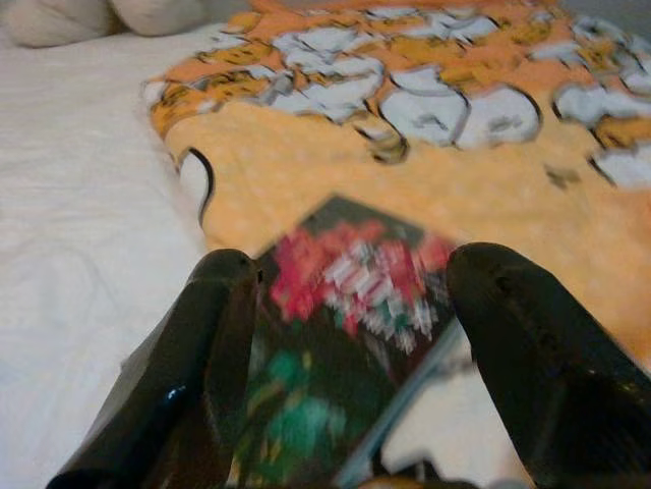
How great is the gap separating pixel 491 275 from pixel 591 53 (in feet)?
2.199

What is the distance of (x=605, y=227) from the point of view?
0.287 meters

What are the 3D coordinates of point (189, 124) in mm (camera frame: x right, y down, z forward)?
(-146, -132, 453)

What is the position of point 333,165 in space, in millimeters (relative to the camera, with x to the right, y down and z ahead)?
(9, -72, 375)

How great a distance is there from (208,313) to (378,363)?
16.5 centimetres

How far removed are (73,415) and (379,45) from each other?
2.336ft

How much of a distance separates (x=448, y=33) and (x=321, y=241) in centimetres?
65.7

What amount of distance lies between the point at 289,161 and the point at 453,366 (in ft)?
0.781

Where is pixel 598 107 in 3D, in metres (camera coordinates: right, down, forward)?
(0.304, -0.153, 0.454)

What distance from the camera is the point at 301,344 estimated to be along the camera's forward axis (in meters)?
0.234

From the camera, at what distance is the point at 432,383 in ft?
0.698

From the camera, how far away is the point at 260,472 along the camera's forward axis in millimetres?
187

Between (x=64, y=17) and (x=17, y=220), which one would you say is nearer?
(x=17, y=220)

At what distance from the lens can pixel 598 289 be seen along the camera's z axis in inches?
9.75

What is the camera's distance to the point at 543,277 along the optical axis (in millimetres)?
76

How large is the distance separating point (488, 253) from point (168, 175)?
42.1 cm

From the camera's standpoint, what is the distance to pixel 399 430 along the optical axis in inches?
7.75

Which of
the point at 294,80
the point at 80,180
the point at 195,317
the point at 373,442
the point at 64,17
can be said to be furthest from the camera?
the point at 64,17

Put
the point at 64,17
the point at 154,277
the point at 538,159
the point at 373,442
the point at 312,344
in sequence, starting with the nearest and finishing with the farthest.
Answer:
1. the point at 373,442
2. the point at 312,344
3. the point at 154,277
4. the point at 538,159
5. the point at 64,17

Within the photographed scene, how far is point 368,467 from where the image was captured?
0.614ft

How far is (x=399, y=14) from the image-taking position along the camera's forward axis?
0.904 metres

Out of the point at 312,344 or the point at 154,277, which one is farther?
the point at 154,277

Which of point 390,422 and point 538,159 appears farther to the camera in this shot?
point 538,159
